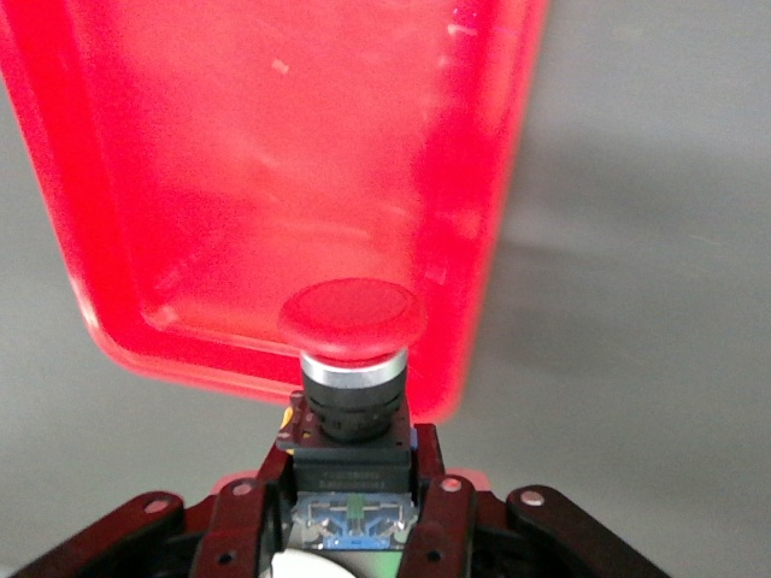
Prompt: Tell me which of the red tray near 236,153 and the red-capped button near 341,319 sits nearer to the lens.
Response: That would be the red-capped button.

